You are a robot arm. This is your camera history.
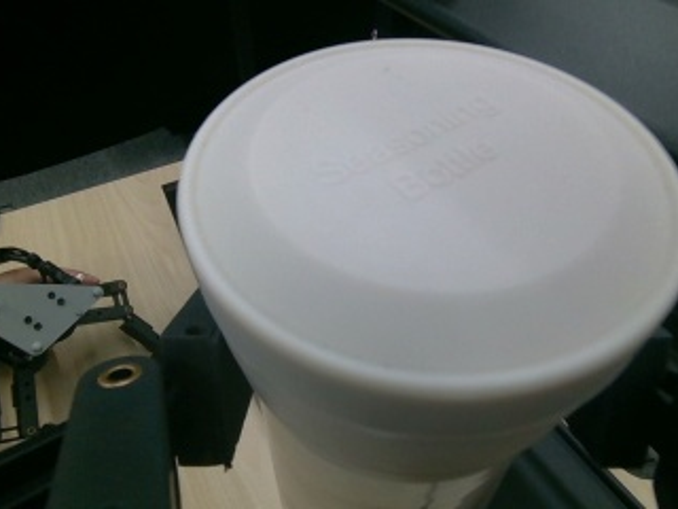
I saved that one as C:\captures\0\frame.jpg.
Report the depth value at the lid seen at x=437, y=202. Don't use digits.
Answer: six centimetres
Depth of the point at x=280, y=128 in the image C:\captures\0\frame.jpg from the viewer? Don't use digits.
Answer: seven centimetres
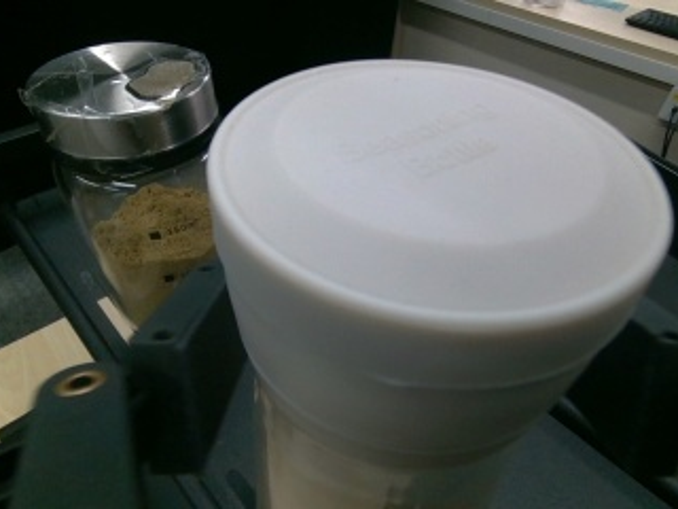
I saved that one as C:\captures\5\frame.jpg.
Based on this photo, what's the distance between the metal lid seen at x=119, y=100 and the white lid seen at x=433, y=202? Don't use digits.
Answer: thirteen centimetres
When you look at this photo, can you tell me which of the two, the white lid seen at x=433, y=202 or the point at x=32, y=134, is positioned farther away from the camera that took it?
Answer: the point at x=32, y=134
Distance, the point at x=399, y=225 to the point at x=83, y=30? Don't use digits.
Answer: one hundred twenty-six centimetres
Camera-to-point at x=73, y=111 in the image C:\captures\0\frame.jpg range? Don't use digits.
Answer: one hundred thirty centimetres
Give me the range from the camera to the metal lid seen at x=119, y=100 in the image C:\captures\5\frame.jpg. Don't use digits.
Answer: fifteen centimetres
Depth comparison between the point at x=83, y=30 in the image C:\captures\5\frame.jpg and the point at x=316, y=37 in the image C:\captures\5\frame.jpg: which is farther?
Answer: the point at x=316, y=37 in the image C:\captures\5\frame.jpg
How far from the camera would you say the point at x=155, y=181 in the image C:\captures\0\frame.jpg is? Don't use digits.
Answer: fifty-seven centimetres
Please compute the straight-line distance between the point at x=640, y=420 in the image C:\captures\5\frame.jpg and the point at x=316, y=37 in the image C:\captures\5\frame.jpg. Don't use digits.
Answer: one hundred forty-eight centimetres
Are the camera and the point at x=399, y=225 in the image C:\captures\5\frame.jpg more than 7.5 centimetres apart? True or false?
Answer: false
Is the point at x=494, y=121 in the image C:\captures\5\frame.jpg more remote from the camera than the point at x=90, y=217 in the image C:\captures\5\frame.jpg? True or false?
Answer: false
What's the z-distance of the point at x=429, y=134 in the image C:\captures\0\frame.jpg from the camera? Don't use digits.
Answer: seven centimetres
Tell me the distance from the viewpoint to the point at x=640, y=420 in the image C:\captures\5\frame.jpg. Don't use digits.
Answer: seven centimetres
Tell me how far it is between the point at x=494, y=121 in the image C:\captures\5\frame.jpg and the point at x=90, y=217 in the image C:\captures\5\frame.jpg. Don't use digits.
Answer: fifteen centimetres
